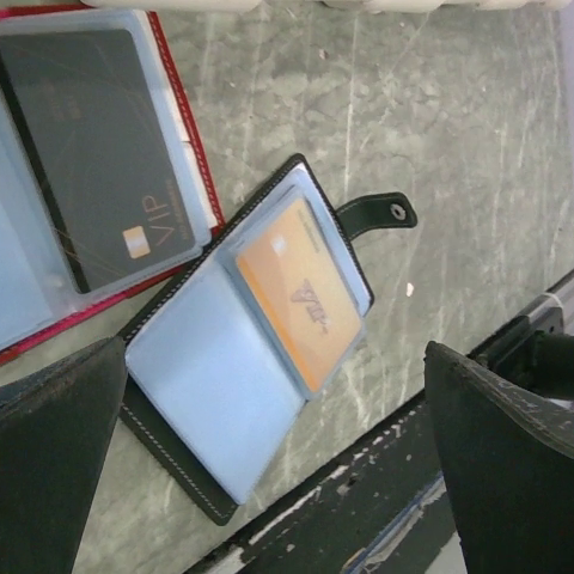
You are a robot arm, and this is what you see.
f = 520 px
Prompt: To set a block down between the orange card at pixel column 289, row 272 and the dark card at pixel column 72, row 80 in the image, which side of the orange card at pixel column 289, row 272 should it go on, right or left?
Response: left

Prompt: If the photo were rotated 180 degrees, would the dark card at pixel column 72, row 80 be to the right or left of the orange card at pixel column 289, row 272?
Response: right

Prompt: Which of the orange card at pixel column 289, row 272 or the dark card at pixel column 72, row 80 would a wiper moving downward from the image's top border reach sooner?
Response: the dark card

Prompt: Scanning the photo from top to bottom, which of the dark card at pixel column 72, row 80 or the orange card at pixel column 289, row 272 would you reach first?
Response: the dark card

